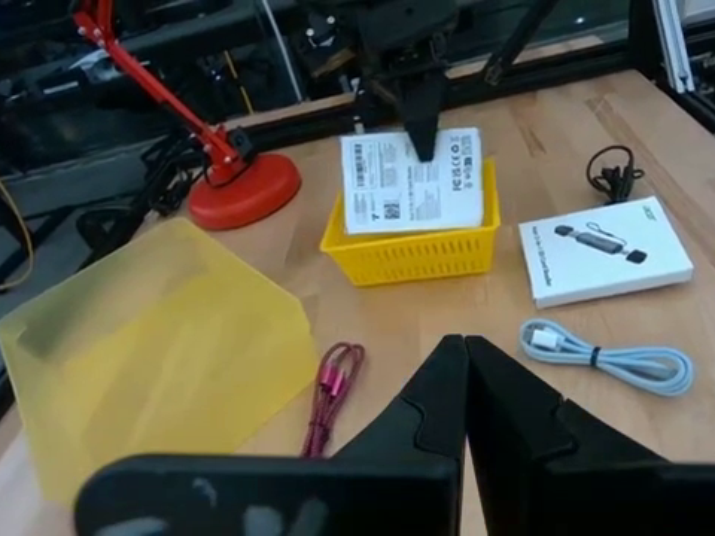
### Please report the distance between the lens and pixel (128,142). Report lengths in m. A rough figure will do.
3.5 metres.

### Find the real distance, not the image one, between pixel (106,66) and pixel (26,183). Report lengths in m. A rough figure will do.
2.3 metres.

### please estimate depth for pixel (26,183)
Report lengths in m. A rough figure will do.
3.8 metres.

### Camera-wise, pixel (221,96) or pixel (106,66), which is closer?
Pixel (106,66).

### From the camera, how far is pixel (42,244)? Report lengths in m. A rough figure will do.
2.8 metres.

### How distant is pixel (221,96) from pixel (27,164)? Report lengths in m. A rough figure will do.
2.1 metres.

